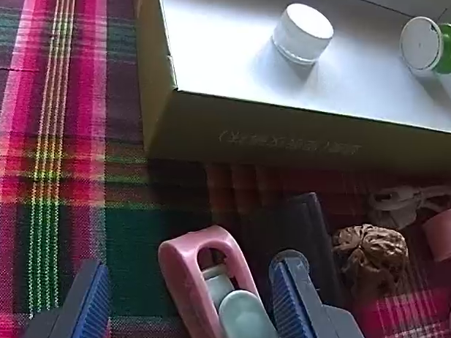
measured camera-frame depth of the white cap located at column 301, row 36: 0.206 metres.
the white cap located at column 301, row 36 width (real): 0.026 metres.
